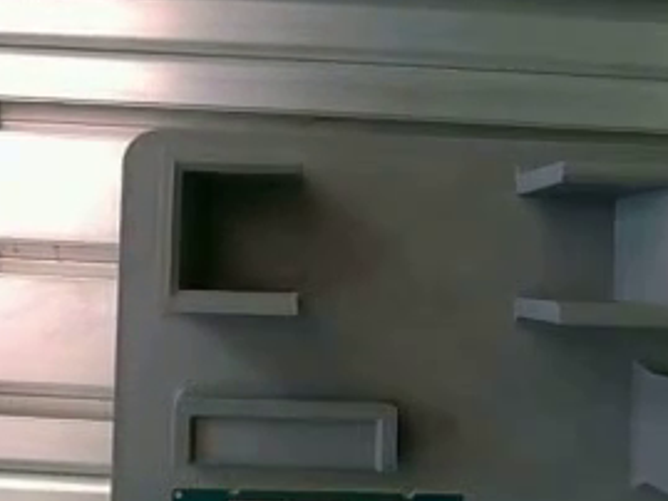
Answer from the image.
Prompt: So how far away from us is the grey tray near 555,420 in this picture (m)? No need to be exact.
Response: ~0.28 m

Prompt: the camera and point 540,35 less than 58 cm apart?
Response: yes

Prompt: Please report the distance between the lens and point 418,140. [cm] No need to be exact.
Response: ~27 cm

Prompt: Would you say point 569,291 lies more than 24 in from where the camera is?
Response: no

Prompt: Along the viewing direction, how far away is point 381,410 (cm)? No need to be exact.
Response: ~26 cm

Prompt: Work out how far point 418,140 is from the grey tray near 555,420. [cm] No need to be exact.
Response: ~9 cm

